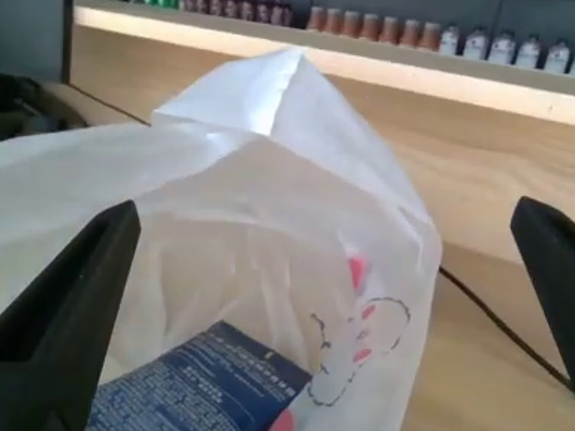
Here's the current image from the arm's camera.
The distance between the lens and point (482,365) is 31 cm.
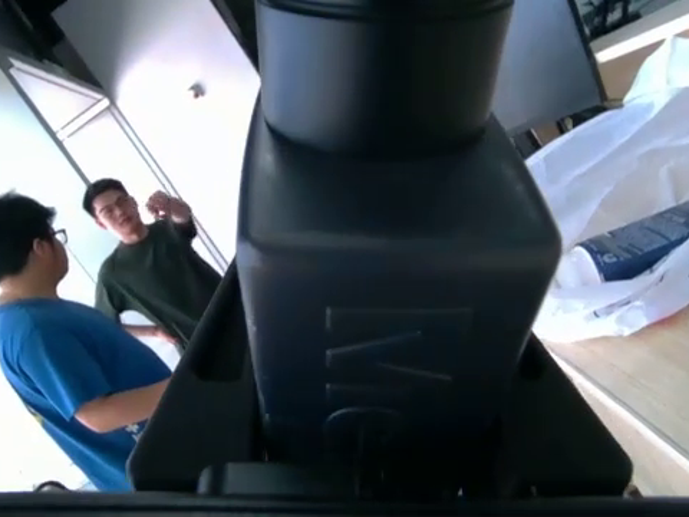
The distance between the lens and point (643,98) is 46 cm.
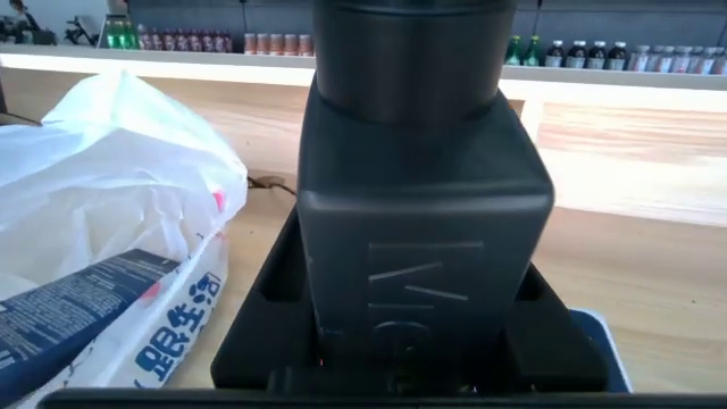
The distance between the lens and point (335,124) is 6 cm.
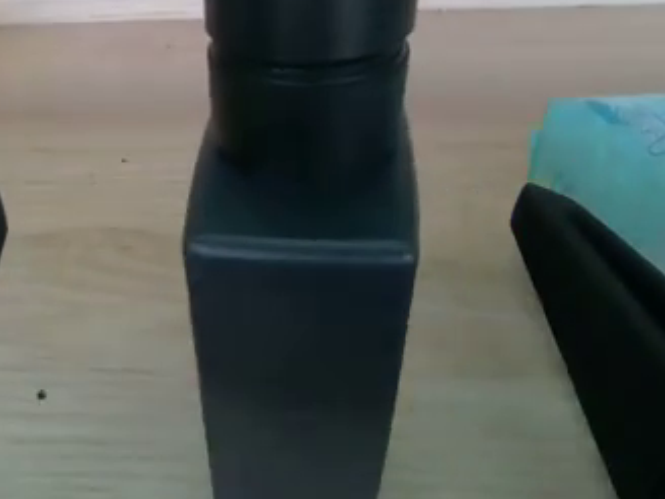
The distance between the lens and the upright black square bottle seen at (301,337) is 10 cm.
